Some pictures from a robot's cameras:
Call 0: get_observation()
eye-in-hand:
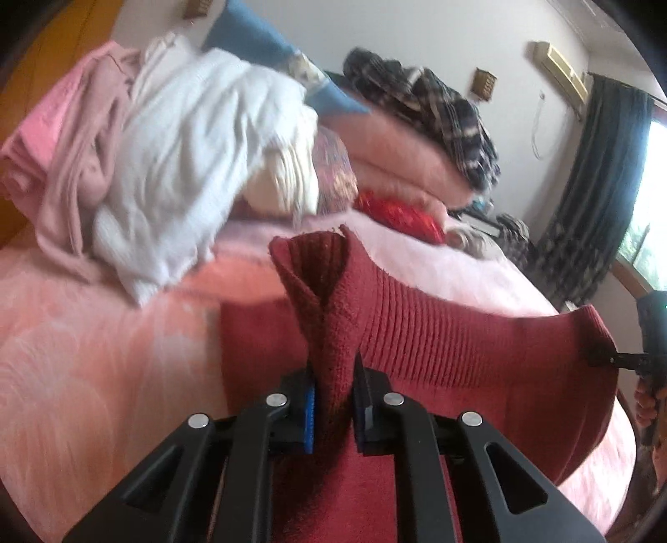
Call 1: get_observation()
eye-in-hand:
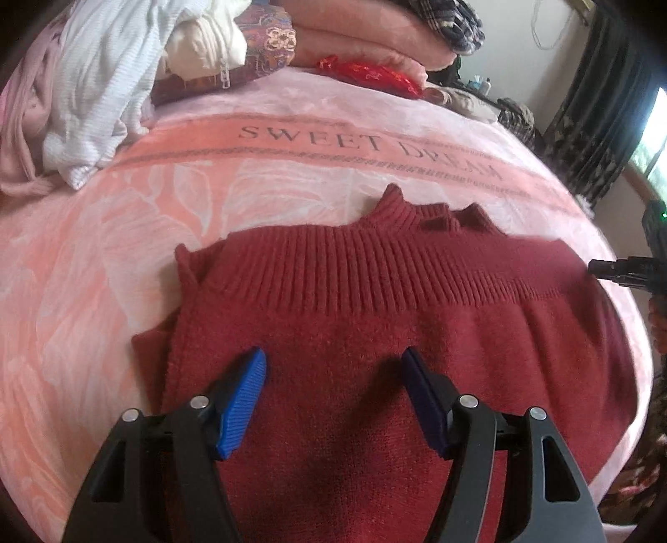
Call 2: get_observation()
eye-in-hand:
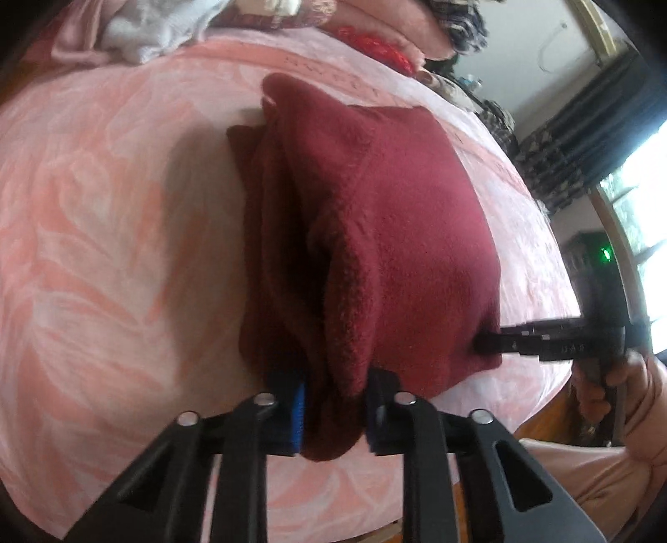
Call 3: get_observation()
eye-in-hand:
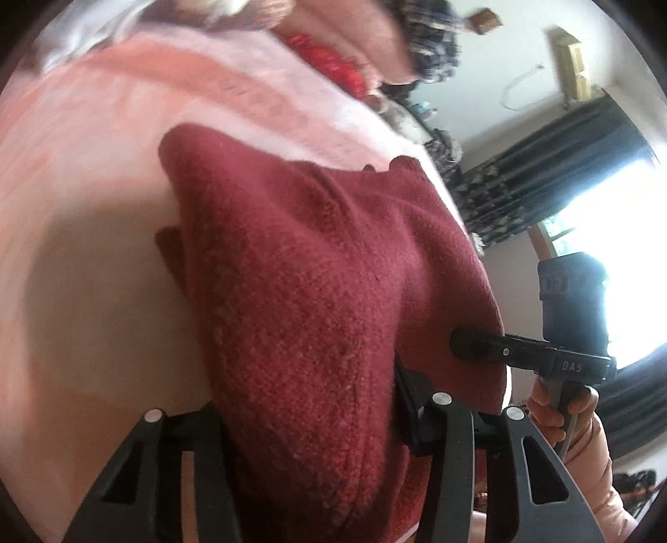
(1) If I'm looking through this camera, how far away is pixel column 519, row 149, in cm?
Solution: 183.5 cm
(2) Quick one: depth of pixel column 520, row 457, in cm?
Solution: 4.0 cm
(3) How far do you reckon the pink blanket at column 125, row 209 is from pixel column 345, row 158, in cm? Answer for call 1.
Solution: 24.5 cm
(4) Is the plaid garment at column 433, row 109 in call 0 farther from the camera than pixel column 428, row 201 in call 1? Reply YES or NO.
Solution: YES
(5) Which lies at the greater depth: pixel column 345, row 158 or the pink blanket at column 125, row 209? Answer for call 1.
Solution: Pixel column 345, row 158
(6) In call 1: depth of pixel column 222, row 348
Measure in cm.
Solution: 11.2 cm
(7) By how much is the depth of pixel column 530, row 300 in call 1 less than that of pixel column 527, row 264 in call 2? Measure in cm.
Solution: 19.8 cm
